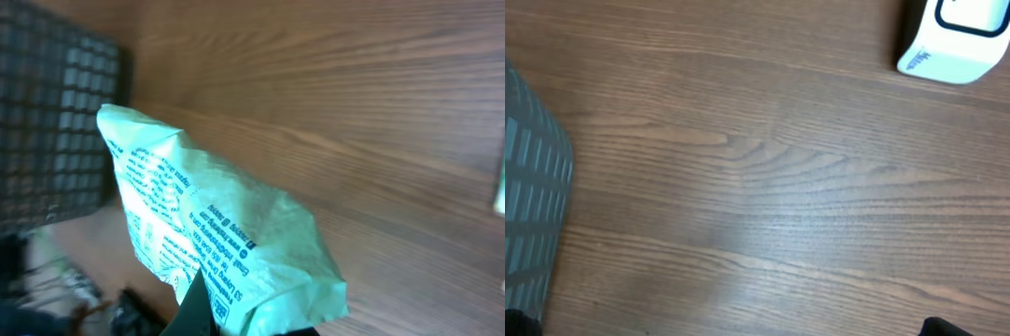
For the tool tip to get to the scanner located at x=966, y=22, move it 0.23m right, 0.05m up and 0.34m forward.
